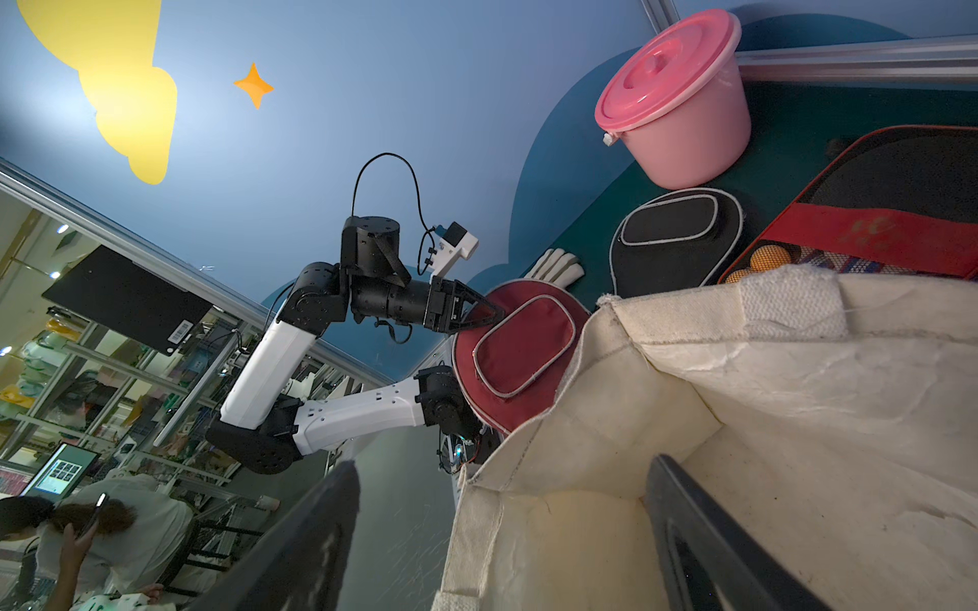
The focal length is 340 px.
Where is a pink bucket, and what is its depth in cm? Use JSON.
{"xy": [670, 103], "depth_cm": 47.5}
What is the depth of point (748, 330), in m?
0.178
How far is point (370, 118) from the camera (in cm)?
67.1
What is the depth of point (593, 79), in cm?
71.5
